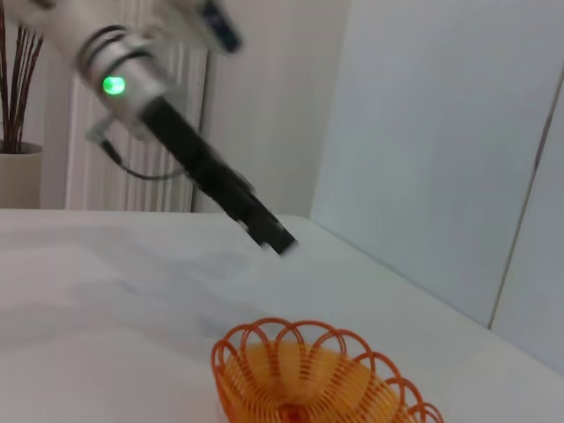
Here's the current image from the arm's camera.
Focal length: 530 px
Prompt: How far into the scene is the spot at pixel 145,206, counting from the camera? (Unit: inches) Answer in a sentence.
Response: By my estimate, the spot at pixel 145,206 is 84.5 inches from the camera.

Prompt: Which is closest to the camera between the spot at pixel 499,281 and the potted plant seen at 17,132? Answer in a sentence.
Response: Of the spot at pixel 499,281 and the potted plant seen at 17,132, the camera is closer to the spot at pixel 499,281.

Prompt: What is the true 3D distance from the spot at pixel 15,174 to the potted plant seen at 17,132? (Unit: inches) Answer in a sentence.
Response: The distance of the spot at pixel 15,174 from the potted plant seen at 17,132 is about 8.7 inches.

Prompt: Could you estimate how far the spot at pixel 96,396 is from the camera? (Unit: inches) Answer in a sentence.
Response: The distance from the camera to the spot at pixel 96,396 is 14.3 inches.

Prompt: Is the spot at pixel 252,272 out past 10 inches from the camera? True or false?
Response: True

